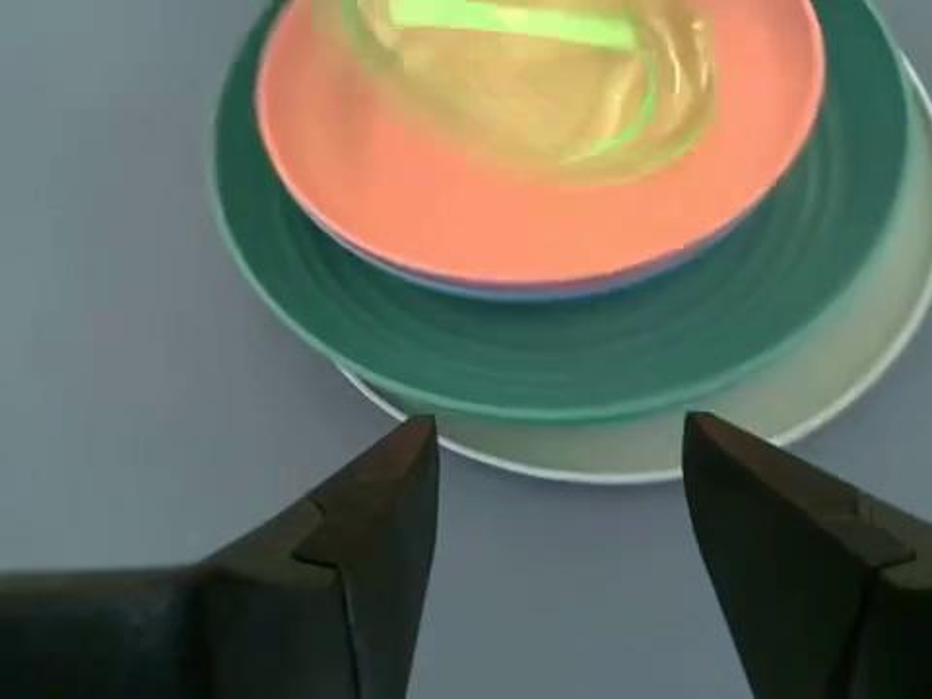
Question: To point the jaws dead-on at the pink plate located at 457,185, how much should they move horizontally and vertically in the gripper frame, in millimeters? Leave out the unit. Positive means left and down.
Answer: (+24, -34)

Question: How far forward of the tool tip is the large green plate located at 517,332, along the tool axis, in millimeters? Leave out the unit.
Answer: 113

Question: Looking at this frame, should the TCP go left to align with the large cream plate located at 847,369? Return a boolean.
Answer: False

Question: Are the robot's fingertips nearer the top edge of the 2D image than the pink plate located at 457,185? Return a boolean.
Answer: False

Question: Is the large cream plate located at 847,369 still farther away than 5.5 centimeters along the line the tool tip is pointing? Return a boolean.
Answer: True

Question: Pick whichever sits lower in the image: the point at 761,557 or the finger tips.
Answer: The point at 761,557

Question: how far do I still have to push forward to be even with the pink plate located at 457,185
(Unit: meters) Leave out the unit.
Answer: 0.123

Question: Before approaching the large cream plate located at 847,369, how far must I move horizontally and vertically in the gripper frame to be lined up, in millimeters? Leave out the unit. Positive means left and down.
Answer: (-108, +24)

